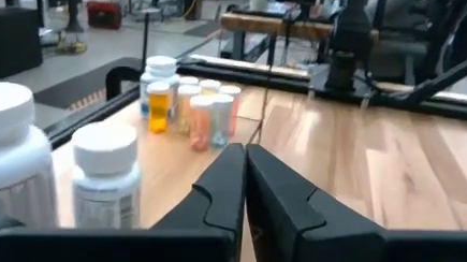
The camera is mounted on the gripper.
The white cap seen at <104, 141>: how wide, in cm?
4.4 centimetres.

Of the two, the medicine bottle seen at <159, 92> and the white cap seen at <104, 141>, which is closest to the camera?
The white cap.

